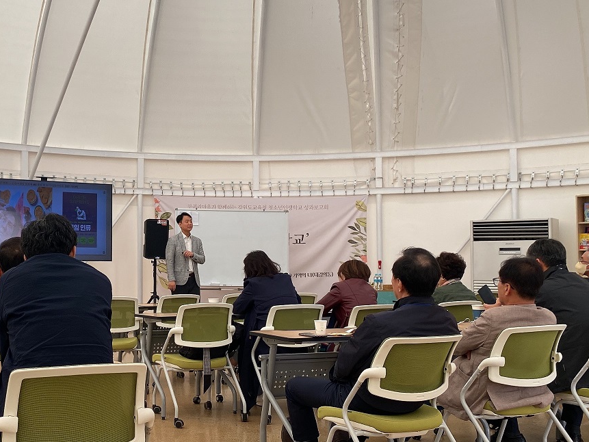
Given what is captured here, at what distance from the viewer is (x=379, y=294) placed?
8684 millimetres

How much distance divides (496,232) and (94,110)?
6223mm

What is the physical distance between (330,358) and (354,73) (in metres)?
6.44

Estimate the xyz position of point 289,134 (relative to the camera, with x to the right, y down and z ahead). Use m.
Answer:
(-0.09, -1.40, 10.69)

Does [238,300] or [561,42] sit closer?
[238,300]

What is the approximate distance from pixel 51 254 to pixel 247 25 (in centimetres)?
769

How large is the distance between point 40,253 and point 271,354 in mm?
1859

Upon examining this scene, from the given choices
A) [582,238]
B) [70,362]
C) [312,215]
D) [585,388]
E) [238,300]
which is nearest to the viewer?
[70,362]

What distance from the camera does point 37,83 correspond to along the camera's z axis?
31.0ft

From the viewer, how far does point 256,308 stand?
5552mm

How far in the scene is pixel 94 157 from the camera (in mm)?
10195

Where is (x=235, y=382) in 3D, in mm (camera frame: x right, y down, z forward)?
(-489, 1345, 5476)

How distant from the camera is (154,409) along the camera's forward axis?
18.3ft

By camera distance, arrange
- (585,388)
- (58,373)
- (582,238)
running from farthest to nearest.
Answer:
(582,238), (585,388), (58,373)

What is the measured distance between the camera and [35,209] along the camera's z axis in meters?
8.74

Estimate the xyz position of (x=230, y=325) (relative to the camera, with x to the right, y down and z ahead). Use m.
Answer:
(-0.52, 0.86, 5.43)

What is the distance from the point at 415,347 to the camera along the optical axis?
119 inches

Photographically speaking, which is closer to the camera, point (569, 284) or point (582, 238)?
point (569, 284)

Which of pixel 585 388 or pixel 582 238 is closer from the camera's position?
pixel 585 388

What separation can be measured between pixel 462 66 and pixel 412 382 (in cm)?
739

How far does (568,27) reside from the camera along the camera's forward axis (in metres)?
8.87

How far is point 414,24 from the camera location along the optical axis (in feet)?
30.6

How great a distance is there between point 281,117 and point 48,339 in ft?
27.2
